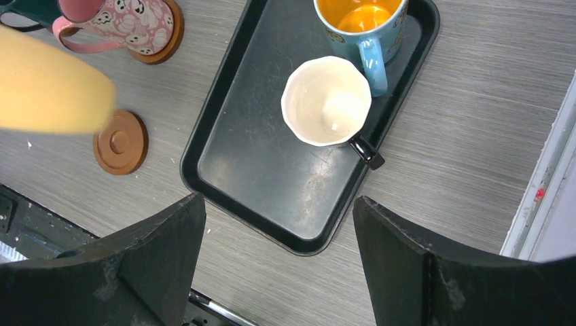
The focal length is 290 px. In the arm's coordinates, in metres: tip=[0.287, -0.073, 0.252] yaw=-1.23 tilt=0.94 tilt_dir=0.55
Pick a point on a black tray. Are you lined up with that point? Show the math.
Black tray: pixel (280, 181)
Going straight down, the gripper lands at: (333, 187)
Offset right in the image ≈ -0.072 m
Offset up in the image ≈ 0.006 m
Image right, in the arm's axes = (cos(yaw), sin(yaw)) = (cos(-1.23), sin(-1.23)) = (0.334, -0.942)
Image up, in the arm's axes = (-sin(yaw), cos(yaw)) = (0.942, 0.334)
Move = offset right · image right + offset up · image up = -0.072 · (0.334, -0.942) + 0.006 · (0.942, 0.334) = (-0.018, 0.070) m
Target = tip + move = (0.287, -0.073) + (-0.018, 0.070) = (0.269, -0.003) m
Length of the move = √((-0.018)² + 0.070²) = 0.072 m
Lined up (within 0.02 m)? 0.072 ≥ 0.02, so no
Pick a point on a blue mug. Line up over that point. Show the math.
Blue mug: pixel (365, 41)
Going straight down, the gripper lands at: (333, 187)
Offset right in the image ≈ 0.043 m
Offset up in the image ≈ 0.137 m
Image right, in the arm's axes = (cos(yaw), sin(yaw)) = (cos(-1.23), sin(-1.23)) = (0.334, -0.942)
Image up, in the arm's axes = (-sin(yaw), cos(yaw)) = (0.942, 0.334)
Move = offset right · image right + offset up · image up = 0.043 · (0.334, -0.942) + 0.137 · (0.942, 0.334) = (0.143, 0.005) m
Target = tip + move = (0.287, -0.073) + (0.143, 0.005) = (0.430, -0.068) m
Length of the move = √(0.143² + 0.005²) = 0.143 m
Already lined up (within 0.02 m)? 0.143 ≥ 0.02, so no
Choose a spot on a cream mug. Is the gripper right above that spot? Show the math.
Cream mug: pixel (327, 98)
Going straight down, the gripper lands at: (333, 187)
Offset right in the image ≈ -0.003 m
Offset up in the image ≈ 0.110 m
Image right, in the arm's axes = (cos(yaw), sin(yaw)) = (cos(-1.23), sin(-1.23)) = (0.334, -0.942)
Image up, in the arm's axes = (-sin(yaw), cos(yaw)) = (0.942, 0.334)
Move = offset right · image right + offset up · image up = -0.003 · (0.334, -0.942) + 0.110 · (0.942, 0.334) = (0.103, 0.040) m
Target = tip + move = (0.287, -0.073) + (0.103, 0.040) = (0.390, -0.033) m
Length of the move = √(0.103² + 0.040²) = 0.110 m
Lined up (within 0.02 m)? 0.110 ≥ 0.02, so no
